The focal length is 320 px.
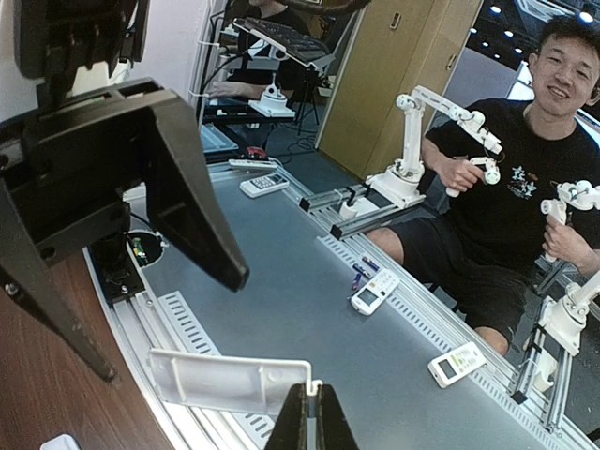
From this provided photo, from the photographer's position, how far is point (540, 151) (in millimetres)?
655

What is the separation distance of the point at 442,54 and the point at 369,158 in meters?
1.150

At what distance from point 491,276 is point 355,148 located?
7.073 ft

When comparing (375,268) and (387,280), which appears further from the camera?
(375,268)

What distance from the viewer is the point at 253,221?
0.678m

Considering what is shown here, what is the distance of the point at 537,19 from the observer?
2.772m

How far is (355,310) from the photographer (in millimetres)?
563

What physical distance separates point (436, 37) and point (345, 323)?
8.077ft

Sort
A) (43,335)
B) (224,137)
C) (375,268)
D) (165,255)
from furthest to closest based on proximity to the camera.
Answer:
(224,137) > (375,268) > (165,255) > (43,335)

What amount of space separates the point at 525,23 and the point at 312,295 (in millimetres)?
4985

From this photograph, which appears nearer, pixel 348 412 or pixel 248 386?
pixel 248 386

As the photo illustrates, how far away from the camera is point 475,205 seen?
2.723ft

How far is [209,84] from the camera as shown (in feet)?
1.981

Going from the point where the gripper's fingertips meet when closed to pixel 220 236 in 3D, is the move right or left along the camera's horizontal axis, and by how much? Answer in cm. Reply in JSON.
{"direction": "left", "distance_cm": 3.3}

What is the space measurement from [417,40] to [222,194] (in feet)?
7.345

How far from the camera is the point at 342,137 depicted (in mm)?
2866

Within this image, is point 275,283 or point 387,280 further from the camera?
point 387,280

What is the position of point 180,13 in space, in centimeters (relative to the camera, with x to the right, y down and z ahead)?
(-24.5, -42.5, 47.2)

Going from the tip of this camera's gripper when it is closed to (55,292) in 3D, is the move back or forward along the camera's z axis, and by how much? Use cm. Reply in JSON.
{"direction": "back", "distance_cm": 2.5}

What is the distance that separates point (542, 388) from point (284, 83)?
55.17 inches

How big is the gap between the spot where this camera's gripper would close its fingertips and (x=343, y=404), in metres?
0.374

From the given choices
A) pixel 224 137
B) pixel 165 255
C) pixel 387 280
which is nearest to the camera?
pixel 165 255

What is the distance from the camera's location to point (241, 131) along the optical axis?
3.597 ft

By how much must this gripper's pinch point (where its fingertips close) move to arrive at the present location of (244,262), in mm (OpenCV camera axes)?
(-24, -43, 21)

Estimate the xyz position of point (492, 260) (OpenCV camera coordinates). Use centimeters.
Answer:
(56.3, 7.8, 85.1)

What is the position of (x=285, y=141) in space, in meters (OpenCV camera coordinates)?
(-0.225, -0.936, 3.067)

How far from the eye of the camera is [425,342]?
1.793 feet
